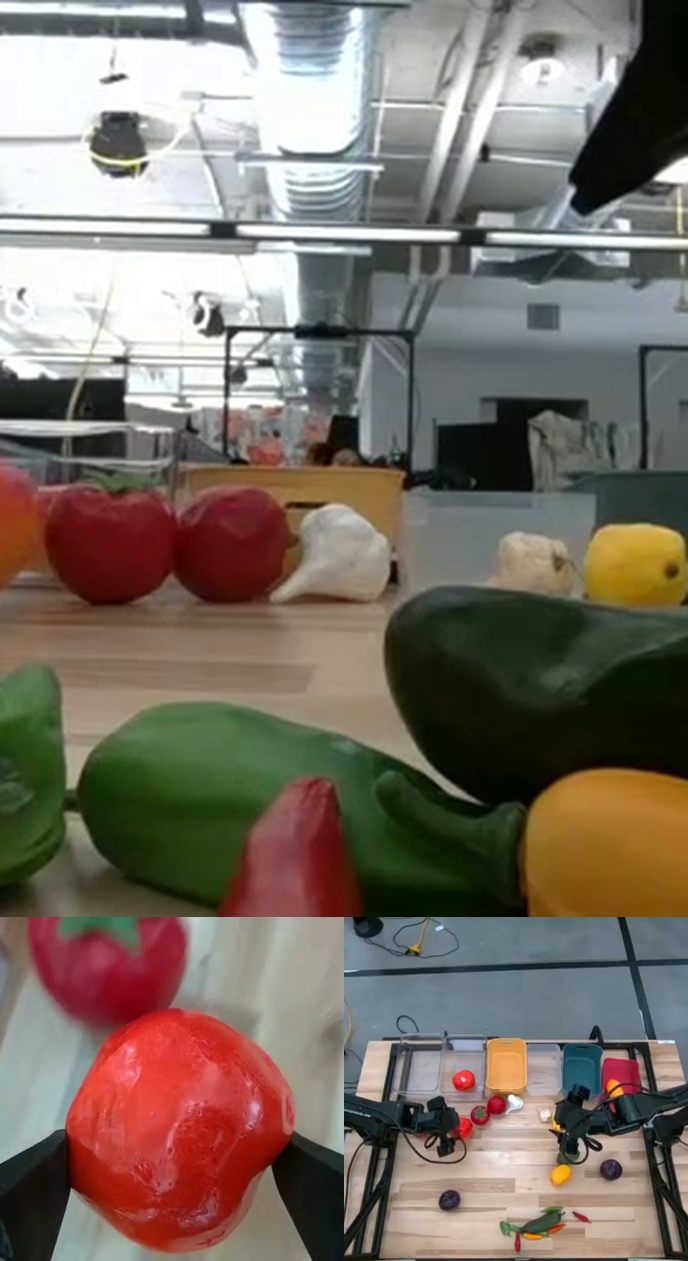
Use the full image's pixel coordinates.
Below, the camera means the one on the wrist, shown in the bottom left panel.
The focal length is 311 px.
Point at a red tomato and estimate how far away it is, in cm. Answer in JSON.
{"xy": [178, 1127], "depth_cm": 7.9}
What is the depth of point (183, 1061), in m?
0.084
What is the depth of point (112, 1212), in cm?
8.7
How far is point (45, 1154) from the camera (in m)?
0.085
